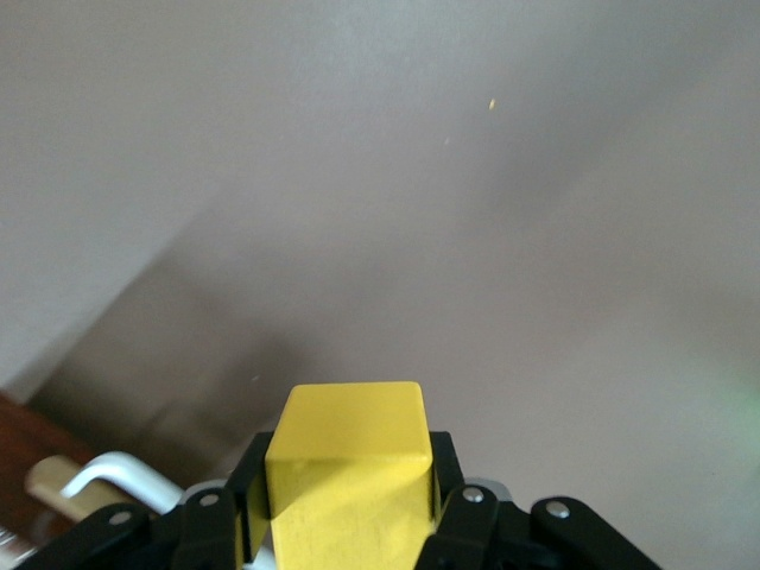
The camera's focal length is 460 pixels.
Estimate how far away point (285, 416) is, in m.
0.157
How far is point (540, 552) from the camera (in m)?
0.100
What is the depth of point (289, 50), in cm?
34.2
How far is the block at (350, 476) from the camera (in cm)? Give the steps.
Actual span ~ 4.8 cm
Edges: (266, 478), (431, 475)
Span in pixels = sqrt((431 - 266)**2 + (478 - 475)**2) = 165 px
Depth = focal length * actual span / span in pixels = 460 * 4.8 / 165 = 13.4 cm
